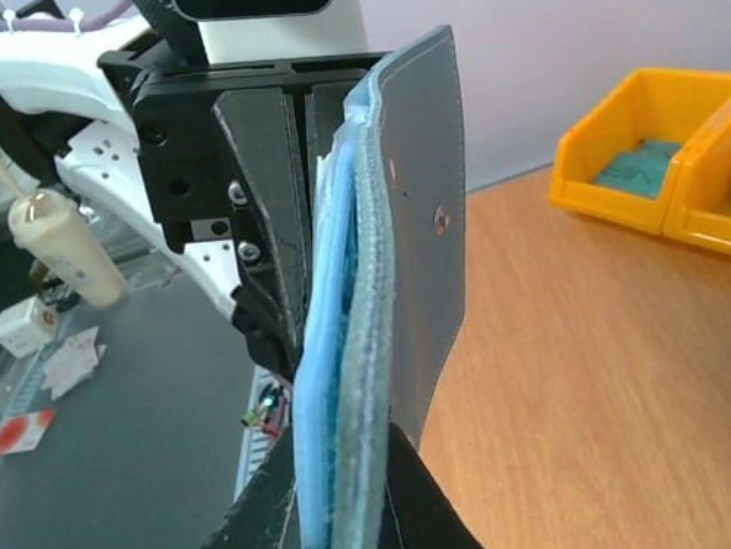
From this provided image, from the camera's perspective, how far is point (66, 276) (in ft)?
2.48

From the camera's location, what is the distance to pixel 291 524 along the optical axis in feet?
0.21

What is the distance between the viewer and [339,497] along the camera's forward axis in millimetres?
67

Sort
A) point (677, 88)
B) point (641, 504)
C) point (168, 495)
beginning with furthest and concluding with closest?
point (677, 88)
point (168, 495)
point (641, 504)

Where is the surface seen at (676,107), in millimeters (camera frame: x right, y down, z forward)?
(324, -174, 601)

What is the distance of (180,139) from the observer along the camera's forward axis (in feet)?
0.53

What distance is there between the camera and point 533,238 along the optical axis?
60.8 centimetres

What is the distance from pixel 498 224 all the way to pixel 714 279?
21.9 centimetres

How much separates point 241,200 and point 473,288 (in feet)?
1.49

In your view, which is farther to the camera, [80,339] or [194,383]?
[80,339]

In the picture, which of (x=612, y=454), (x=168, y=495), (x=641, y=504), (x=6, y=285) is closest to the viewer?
(x=641, y=504)

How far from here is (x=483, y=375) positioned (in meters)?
0.51

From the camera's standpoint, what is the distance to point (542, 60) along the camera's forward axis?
679 millimetres

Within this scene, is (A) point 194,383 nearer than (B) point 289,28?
No

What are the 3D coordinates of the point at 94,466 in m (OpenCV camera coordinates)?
(-0.288, 0.204, 0.601)

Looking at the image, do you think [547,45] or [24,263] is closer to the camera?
[547,45]

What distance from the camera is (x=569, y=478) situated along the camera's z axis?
16.66 inches

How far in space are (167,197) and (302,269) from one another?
0.07 m

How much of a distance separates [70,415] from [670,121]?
0.76 m

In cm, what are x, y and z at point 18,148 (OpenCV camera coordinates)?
(-27.7, -10.0, 43.8)

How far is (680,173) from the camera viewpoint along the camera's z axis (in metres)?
0.49

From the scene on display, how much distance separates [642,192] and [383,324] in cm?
57.1

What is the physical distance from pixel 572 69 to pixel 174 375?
1.948 feet
